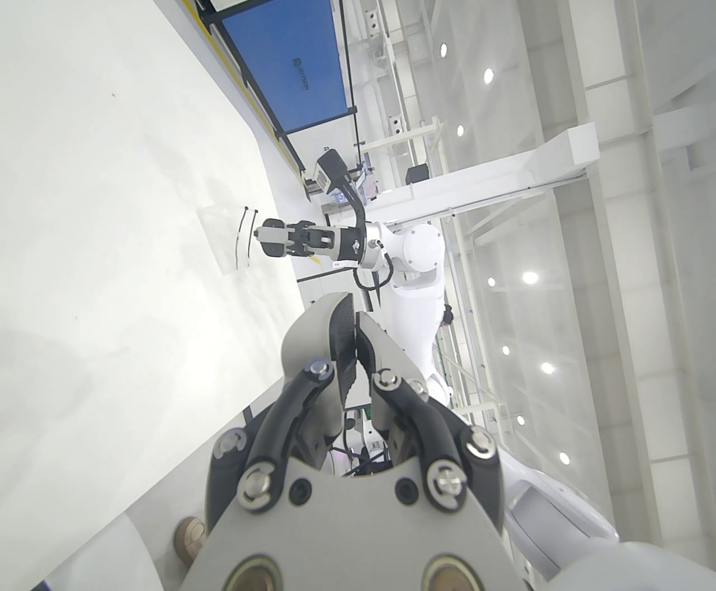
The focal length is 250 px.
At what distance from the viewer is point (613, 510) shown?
2.800 metres

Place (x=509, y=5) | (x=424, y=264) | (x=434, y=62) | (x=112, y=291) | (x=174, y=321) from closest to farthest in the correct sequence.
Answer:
(x=112, y=291) → (x=174, y=321) → (x=424, y=264) → (x=509, y=5) → (x=434, y=62)

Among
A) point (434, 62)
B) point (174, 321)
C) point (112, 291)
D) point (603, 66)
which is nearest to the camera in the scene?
point (112, 291)

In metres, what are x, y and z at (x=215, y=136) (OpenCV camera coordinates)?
(-0.235, -0.284, 0.436)

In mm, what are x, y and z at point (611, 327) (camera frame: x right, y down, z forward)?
(2877, 318, 2739)

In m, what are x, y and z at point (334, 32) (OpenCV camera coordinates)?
(-0.093, -1.585, 1.486)

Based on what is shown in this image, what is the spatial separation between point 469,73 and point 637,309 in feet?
11.322

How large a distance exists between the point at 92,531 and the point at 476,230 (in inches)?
187.28

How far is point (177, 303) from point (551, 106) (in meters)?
3.990

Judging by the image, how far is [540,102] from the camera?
276.2 centimetres

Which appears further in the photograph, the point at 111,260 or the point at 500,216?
the point at 500,216

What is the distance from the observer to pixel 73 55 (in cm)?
21.5

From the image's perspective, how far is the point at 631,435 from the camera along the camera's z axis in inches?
107.30

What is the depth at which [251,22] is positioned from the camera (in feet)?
4.447

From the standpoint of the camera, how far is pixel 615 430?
9.097 feet

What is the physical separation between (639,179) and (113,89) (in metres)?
3.695

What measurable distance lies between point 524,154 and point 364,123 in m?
2.364

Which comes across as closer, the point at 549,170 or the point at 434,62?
the point at 549,170

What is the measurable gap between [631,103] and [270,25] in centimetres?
314.8

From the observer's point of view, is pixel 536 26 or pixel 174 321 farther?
pixel 536 26

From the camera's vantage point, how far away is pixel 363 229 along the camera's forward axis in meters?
0.364

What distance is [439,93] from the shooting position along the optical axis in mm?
3839

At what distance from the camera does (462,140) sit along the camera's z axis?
3.700 m
